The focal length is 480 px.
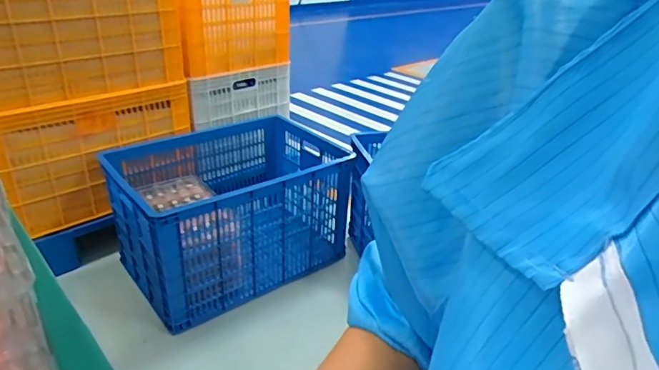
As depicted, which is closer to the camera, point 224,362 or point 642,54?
point 642,54

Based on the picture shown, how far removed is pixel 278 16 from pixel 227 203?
73.6 cm

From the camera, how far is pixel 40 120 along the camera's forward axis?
1225 mm

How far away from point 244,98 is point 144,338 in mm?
849

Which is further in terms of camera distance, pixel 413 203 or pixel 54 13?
pixel 54 13

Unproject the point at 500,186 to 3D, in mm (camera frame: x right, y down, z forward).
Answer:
(60, 0, 169)

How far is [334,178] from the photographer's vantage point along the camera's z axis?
146.1 cm

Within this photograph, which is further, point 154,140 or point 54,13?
point 154,140

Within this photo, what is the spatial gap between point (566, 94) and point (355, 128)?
2.31 metres

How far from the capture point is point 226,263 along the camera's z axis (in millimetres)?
1336

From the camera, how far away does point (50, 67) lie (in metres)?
1.19

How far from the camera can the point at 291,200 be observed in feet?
4.61

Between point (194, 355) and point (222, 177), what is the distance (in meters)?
0.64

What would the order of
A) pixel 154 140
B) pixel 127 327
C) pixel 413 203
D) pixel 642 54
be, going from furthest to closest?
pixel 154 140, pixel 127 327, pixel 413 203, pixel 642 54

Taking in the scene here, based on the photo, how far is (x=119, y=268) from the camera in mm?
1448

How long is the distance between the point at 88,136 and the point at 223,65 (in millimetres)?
480

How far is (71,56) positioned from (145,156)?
35.5 centimetres

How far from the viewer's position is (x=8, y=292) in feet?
0.81

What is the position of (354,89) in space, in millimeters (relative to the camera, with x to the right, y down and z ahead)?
(153, -575, 2906)

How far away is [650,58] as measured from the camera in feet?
0.51

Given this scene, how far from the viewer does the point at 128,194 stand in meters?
1.20

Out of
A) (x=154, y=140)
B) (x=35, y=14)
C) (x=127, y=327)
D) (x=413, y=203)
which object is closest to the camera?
(x=413, y=203)

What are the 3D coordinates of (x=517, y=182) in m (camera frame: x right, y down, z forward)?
(0.065, -0.001, 0.166)
